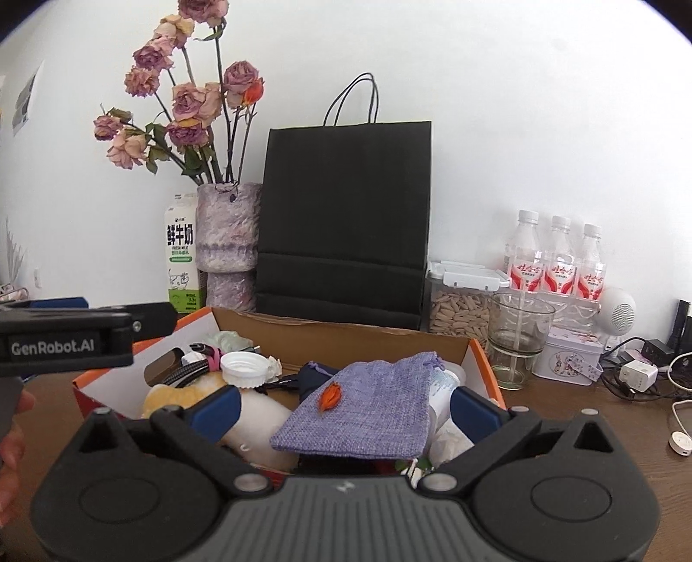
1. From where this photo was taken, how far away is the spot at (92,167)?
26.8 inches.
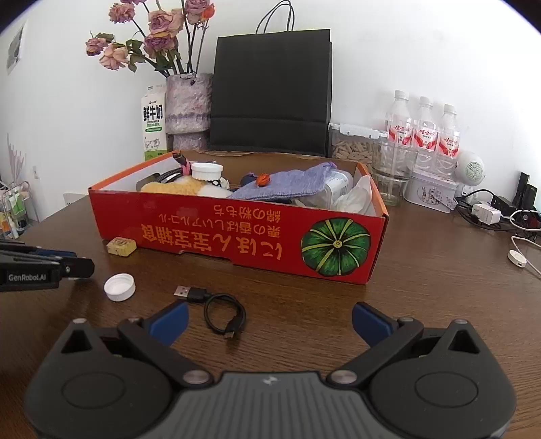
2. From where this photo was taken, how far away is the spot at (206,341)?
6.5 inches.
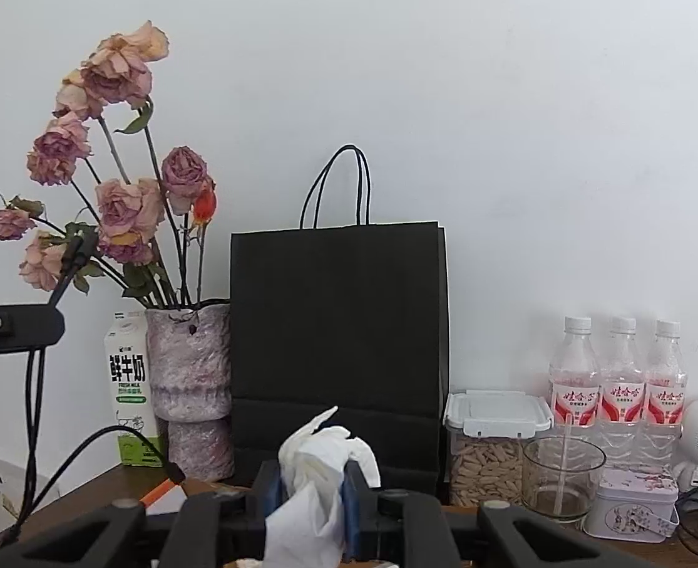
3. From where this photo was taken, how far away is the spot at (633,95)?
19.4 inches.
